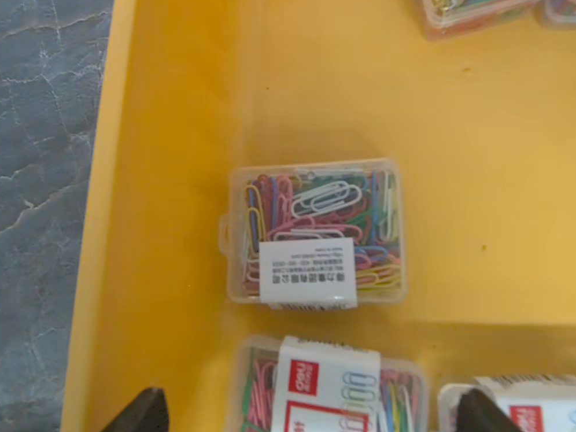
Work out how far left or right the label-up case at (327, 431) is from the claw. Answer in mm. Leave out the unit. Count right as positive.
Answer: 5
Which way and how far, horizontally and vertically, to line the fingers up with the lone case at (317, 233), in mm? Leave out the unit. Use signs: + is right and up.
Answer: 2, 5
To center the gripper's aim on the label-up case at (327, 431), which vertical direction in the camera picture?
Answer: down
